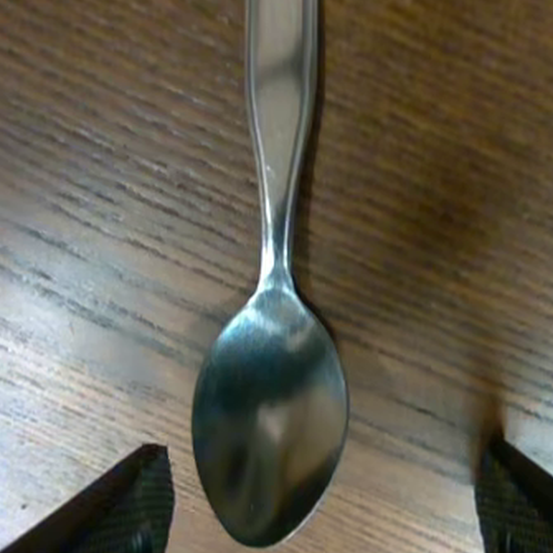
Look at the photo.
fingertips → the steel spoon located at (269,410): 0.015 metres
